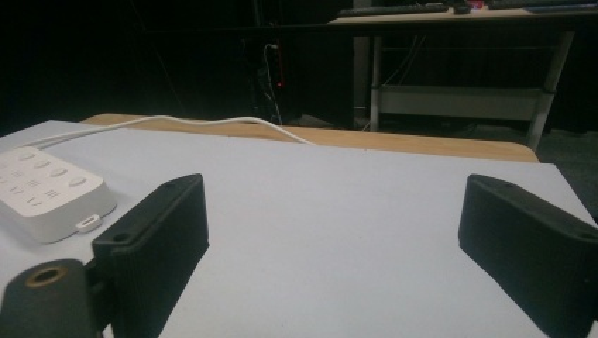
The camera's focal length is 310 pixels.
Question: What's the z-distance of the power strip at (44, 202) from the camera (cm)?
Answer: 27.4 centimeters.

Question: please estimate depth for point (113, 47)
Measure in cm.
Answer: 125.9 centimeters.

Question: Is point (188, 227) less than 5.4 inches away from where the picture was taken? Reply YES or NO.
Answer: YES.

